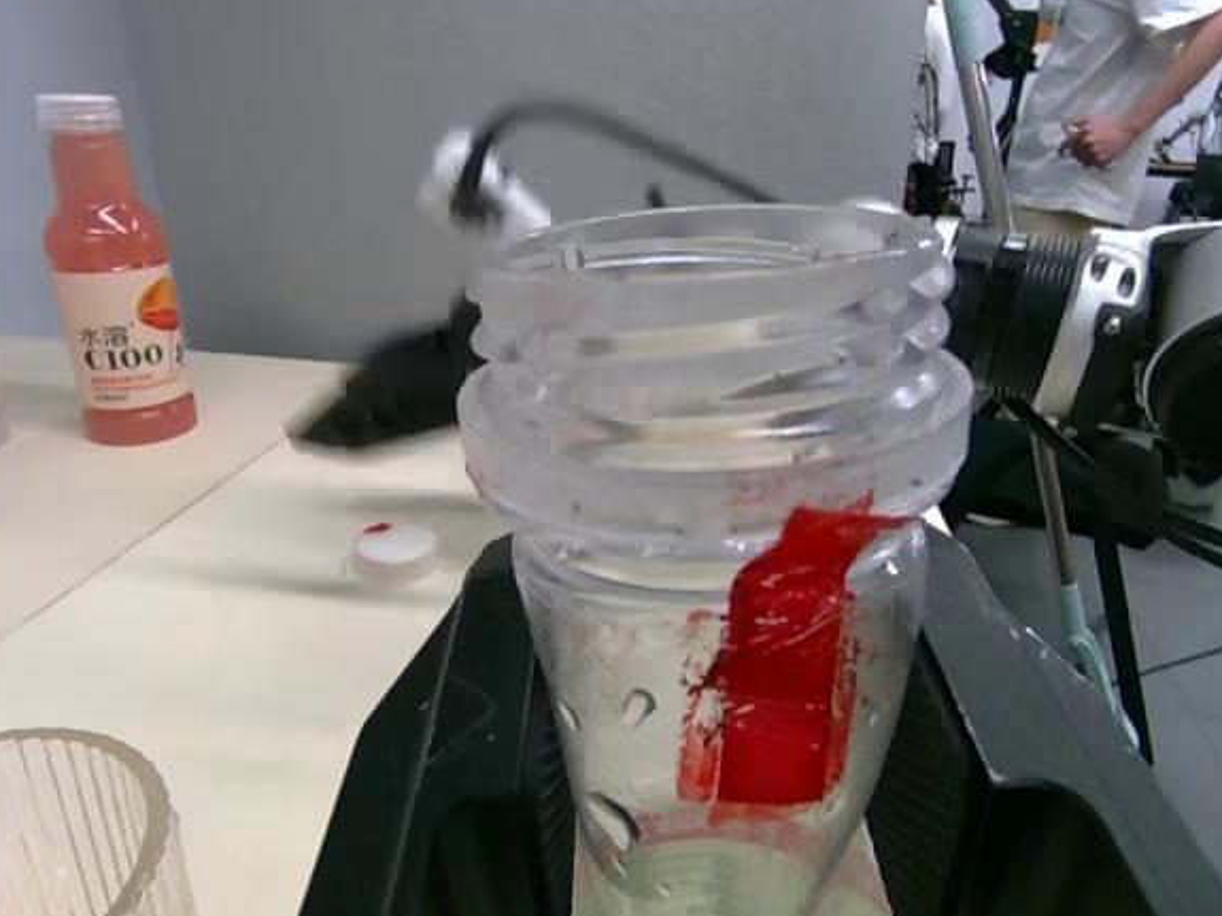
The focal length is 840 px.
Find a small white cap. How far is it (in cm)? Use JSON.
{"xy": [389, 551], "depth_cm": 37.9}
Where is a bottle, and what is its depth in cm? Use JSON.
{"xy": [100, 241], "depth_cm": 48.0}
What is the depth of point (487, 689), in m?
0.065
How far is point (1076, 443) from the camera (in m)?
0.312
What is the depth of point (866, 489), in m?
0.061
